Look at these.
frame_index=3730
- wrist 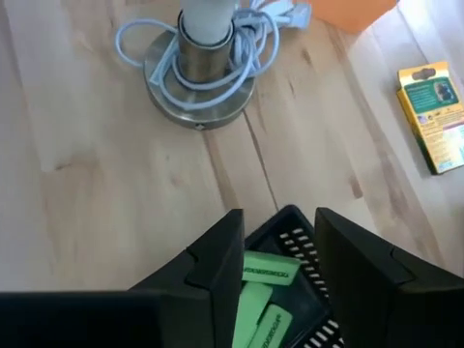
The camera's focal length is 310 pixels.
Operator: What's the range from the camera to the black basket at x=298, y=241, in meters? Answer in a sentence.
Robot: The black basket at x=298, y=241 appears at a camera distance of 0.243 m.
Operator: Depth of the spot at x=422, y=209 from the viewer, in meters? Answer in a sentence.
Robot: From the lens, the spot at x=422, y=209 is about 0.301 m away.
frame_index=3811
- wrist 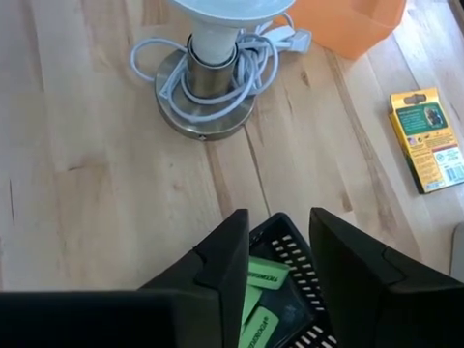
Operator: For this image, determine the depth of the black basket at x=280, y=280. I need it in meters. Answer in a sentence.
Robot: In camera coordinates, the black basket at x=280, y=280 has a depth of 0.270 m.
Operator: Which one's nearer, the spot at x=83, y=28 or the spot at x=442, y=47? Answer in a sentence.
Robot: Weighing the spot at x=83, y=28 against the spot at x=442, y=47 for camera distance, the nearer is the spot at x=83, y=28.
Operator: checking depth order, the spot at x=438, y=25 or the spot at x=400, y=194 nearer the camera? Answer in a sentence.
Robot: Comparing how far the spot at x=438, y=25 and the spot at x=400, y=194 are from the camera, the nearer is the spot at x=400, y=194.
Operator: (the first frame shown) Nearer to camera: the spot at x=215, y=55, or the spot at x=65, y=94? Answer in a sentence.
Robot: For the spot at x=215, y=55 versus the spot at x=65, y=94, closer to the camera is the spot at x=215, y=55.
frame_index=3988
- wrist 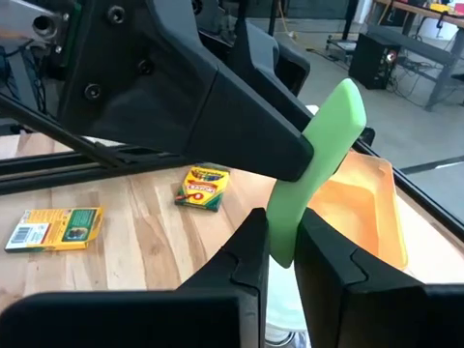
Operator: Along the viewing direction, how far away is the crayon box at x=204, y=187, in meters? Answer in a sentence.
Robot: Relative to the camera, the crayon box at x=204, y=187 sits at a depth of 0.549 m.
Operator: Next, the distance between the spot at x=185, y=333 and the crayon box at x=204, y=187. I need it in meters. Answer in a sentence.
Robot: The direct distance between the spot at x=185, y=333 and the crayon box at x=204, y=187 works out to 0.513 m.
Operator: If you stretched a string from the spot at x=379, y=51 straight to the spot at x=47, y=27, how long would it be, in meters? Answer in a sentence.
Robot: The segment joining the spot at x=379, y=51 and the spot at x=47, y=27 has a length of 3.583 m.
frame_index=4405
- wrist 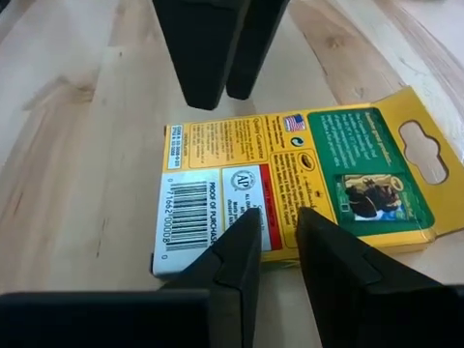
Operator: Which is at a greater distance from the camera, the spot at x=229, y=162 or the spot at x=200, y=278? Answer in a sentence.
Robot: For the spot at x=229, y=162 versus the spot at x=200, y=278, the deeper object is the spot at x=229, y=162.
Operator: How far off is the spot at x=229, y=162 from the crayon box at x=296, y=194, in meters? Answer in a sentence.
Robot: The actual distance between the crayon box at x=296, y=194 and the spot at x=229, y=162 is close to 0.028 m.
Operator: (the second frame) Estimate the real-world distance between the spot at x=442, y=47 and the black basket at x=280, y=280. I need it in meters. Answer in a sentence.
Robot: The direct distance between the spot at x=442, y=47 and the black basket at x=280, y=280 works out to 0.371 m.
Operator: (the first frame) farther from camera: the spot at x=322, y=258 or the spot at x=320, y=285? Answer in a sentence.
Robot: Comparing the spot at x=322, y=258 with the spot at x=320, y=285, the object at greater depth is the spot at x=320, y=285.
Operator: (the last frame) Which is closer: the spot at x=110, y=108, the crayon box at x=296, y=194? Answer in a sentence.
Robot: When the spot at x=110, y=108 and the crayon box at x=296, y=194 are compared by distance to the camera, the closer is the crayon box at x=296, y=194.
